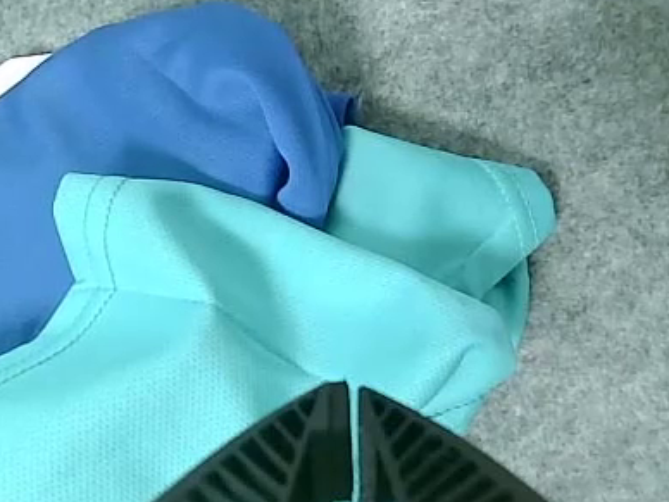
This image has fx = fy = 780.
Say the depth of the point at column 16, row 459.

~20.6 cm

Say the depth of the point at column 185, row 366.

~20.6 cm

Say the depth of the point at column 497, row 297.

~24.3 cm

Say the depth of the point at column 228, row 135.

~23.8 cm

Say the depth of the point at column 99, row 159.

~24.8 cm

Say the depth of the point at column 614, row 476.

~24.9 cm

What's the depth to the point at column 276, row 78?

~22.8 cm

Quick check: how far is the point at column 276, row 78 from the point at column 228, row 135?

~2.4 cm

